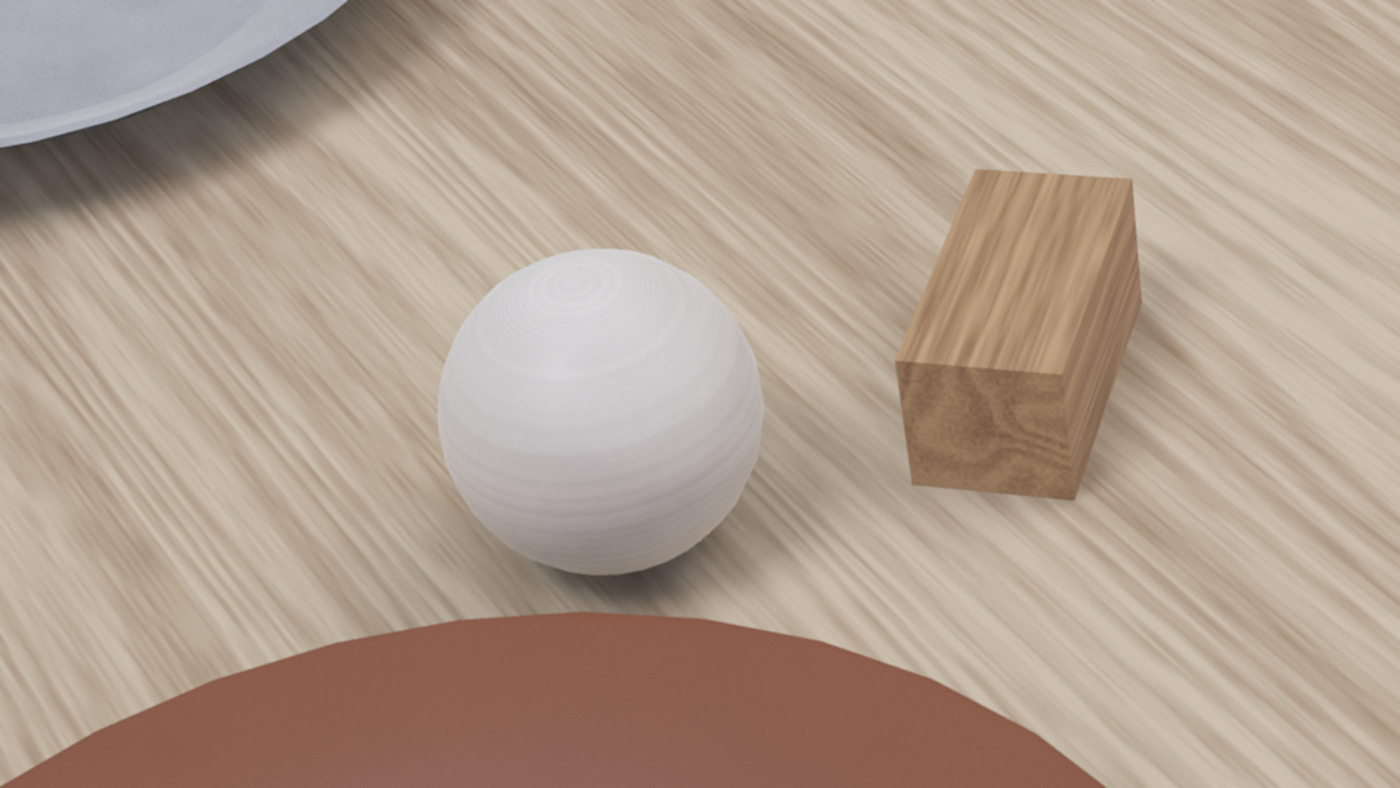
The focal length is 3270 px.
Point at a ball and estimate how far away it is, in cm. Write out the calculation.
Position in the image: (600, 411)
Edges: (485, 296), (715, 526)
Span in pixels = sqrt((715 - 485)^2 + (526 - 296)^2) = 325 px
True span ≈ 5.5 cm
Depth = focal length * true span / span in pixels = 3270 * 5.5 / 325 = 55.3 cm
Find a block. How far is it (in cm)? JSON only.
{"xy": [1020, 334], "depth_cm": 55.9}
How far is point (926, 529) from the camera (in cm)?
56.6
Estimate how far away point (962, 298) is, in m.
0.569
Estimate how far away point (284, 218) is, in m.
0.669
